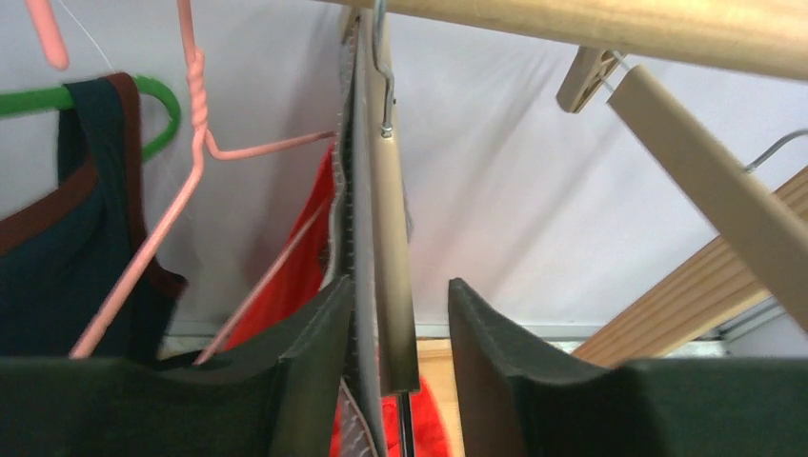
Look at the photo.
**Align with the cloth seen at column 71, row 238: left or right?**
left

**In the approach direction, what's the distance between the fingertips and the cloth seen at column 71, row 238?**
3.1 in

